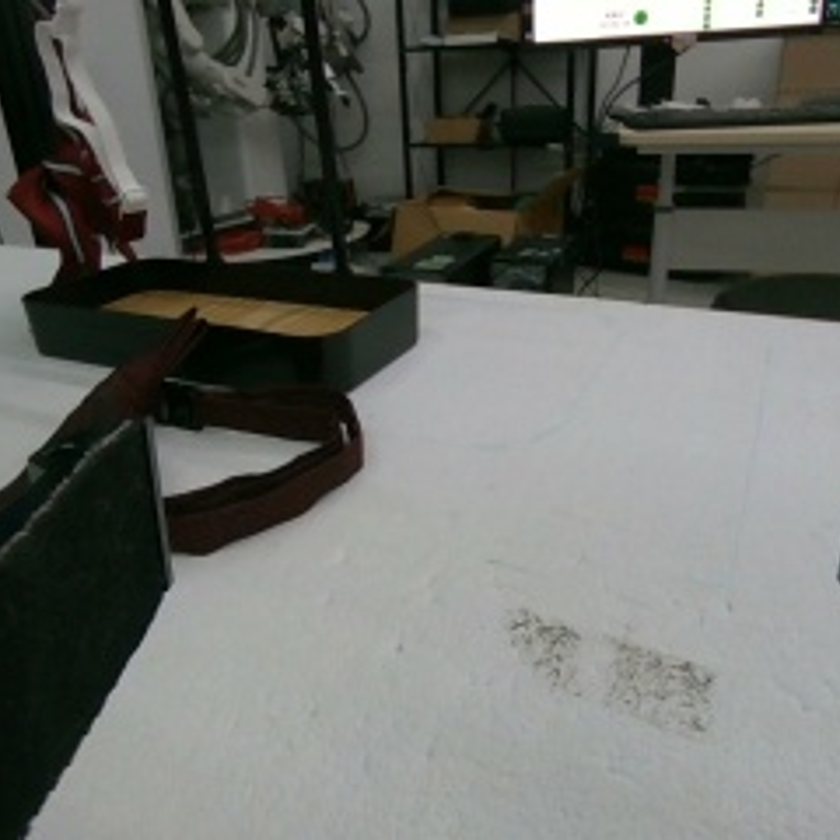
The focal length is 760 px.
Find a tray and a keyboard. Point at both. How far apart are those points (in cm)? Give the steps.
Tray: at (281, 341), depth ≈ 32.7 cm
Keyboard: at (775, 113), depth ≈ 140.6 cm
Difference across the image ≈ 89.2 cm
Depth difference = 140.6 - 32.7 = 107.9 cm
Distance = √(difference across the image² + depth difference²) = √(89.2² + 107.9²) = 140.0 cm
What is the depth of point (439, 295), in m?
0.47
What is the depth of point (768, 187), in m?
2.13
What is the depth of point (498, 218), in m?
2.54
